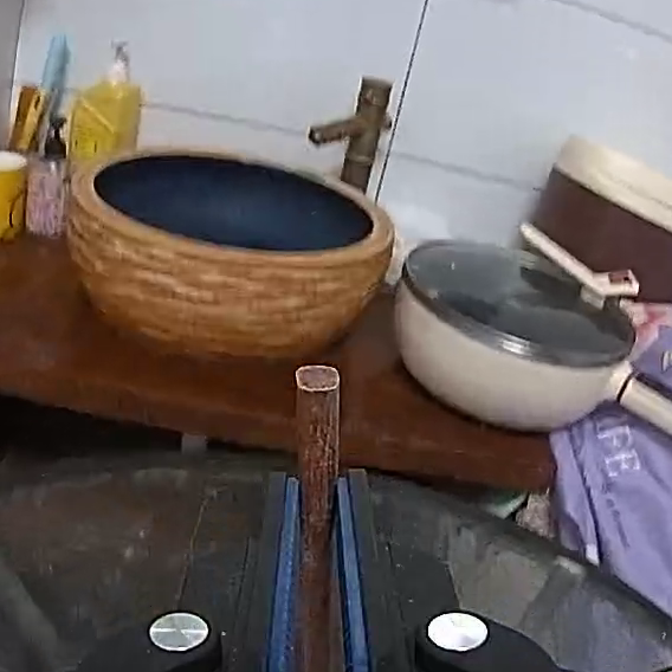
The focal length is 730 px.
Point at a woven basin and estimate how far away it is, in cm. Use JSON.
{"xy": [228, 256], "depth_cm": 68.2}
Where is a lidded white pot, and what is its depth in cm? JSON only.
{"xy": [512, 338], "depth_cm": 70.6}
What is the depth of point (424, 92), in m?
1.035
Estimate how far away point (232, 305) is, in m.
0.702
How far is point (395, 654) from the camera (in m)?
0.077
